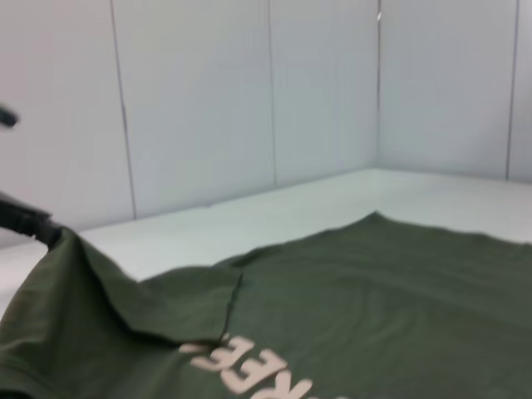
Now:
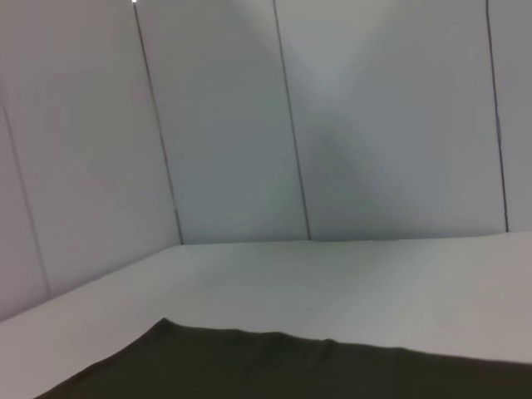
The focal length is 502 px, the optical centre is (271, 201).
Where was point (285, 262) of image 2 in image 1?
[481, 192]
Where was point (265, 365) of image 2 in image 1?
[472, 249]
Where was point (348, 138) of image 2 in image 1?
out of view
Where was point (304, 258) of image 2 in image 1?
[500, 192]
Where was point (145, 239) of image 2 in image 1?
[350, 157]
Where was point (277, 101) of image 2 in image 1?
[500, 47]
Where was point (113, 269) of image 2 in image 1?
[323, 176]
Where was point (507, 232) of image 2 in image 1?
out of view
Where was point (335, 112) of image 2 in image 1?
out of view
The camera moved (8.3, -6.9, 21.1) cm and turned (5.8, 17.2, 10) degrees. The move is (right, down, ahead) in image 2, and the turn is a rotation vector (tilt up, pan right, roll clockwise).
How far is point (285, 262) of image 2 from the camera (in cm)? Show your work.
Same point in image 1: (481, 192)
Lens distortion: small
With the camera's turn undone = (481, 192) rotated by (-5.8, -17.2, -10) degrees = (320, 221)
Disparity in y = 221 - 262 = -41 px
Pixels from centre = 221 - 201 = 20 px
Depth = (focal length · move down - pixels from centre · move ahead) / disparity = (502 · (-6.9) - 20 · 21.1) / (-41) = (-3463.8 - 422) / (-41) = -3885.8 / (-41) = 94.8 cm
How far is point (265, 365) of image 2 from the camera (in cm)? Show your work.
Same point in image 1: (472, 249)
Lens distortion: small
With the camera's turn undone = (472, 249) rotated by (-5.8, -17.2, -10) degrees = (323, 275)
Disparity in y = 275 - 365 = -90 px
Pixels from centre = 275 - 201 = 74 px
Depth = (focal length · move down - pixels from centre · move ahead) / disparity = (502 · (-6.9) - 74 · 21.1) / (-90) = (-3463.8 - 1561.4) / (-90) = -5025.2 / (-90) = 55.8 cm
